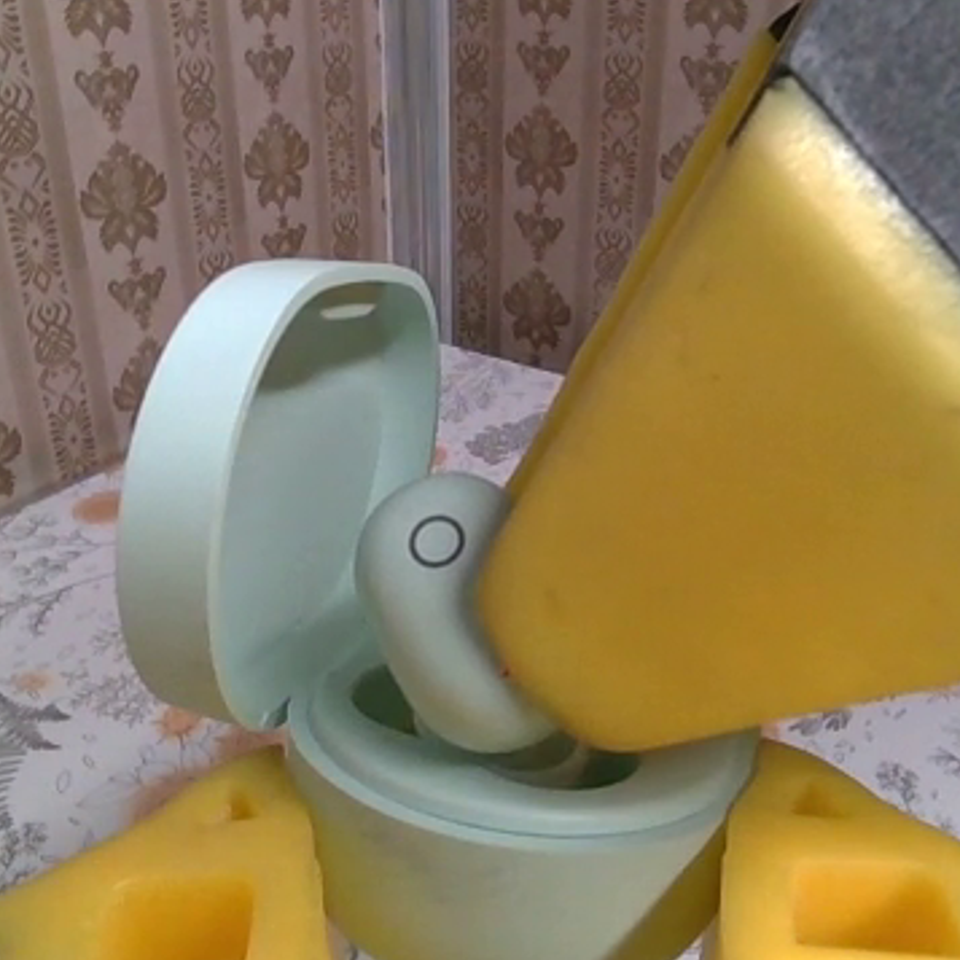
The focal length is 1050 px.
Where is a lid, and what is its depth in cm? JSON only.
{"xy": [294, 385], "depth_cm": 9.8}
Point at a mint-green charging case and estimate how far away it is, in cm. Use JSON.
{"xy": [547, 875], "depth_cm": 7.2}
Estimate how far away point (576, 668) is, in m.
0.067
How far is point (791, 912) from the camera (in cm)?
6.7
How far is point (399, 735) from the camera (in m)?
0.082
